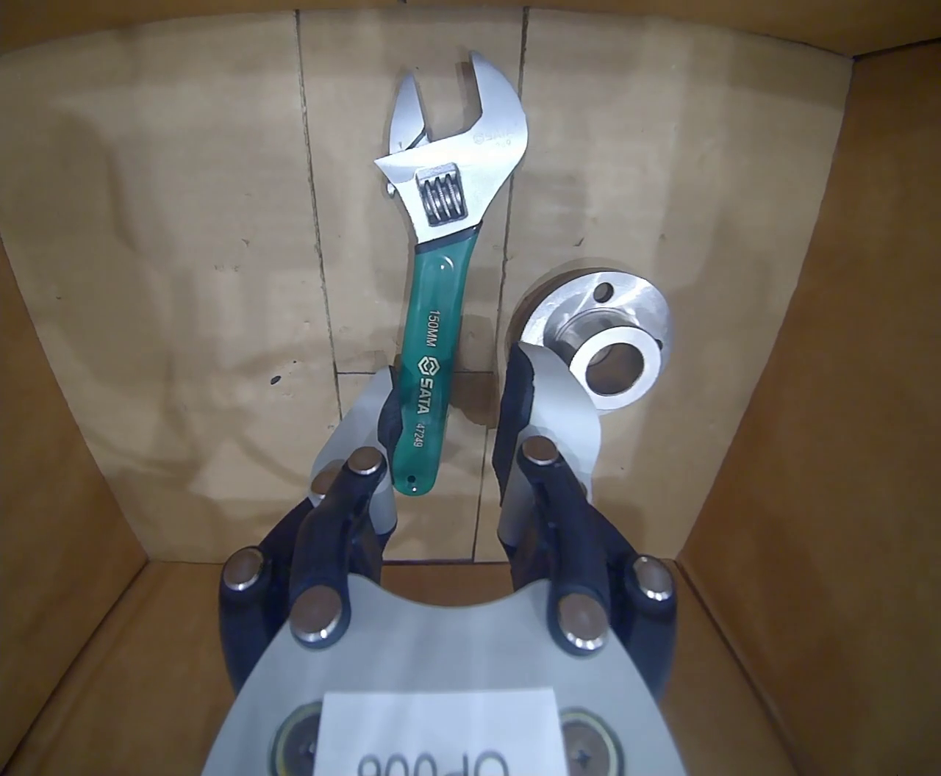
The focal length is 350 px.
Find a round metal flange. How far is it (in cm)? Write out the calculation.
Pixel: (606, 322)
Endpoints: (553, 286), (658, 376)
Size in pixels = √((658 - 553)² + (376 - 286)²) = 138 px
Real size ≈ 4.8 cm
Distance from the camera = focal length · real size / size in pixels = 350 · 4.8 / 138 = 12.2 cm
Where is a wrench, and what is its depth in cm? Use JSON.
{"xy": [445, 181], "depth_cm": 10.6}
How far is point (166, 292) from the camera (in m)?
0.119
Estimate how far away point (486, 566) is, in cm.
18.2
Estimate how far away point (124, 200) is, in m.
0.106
